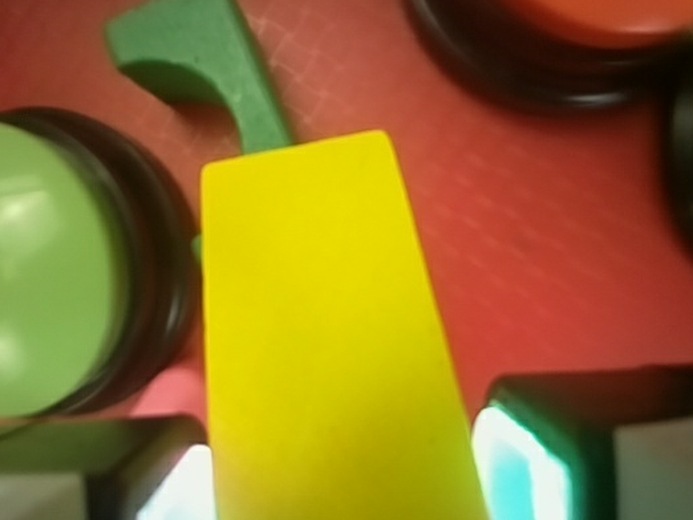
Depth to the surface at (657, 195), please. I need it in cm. 12.9 cm
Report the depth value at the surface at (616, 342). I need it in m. 0.131 m
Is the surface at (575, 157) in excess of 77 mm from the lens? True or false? True
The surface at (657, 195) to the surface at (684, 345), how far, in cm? 4.8 cm
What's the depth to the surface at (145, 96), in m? 0.131 m
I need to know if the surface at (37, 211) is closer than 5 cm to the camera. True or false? False
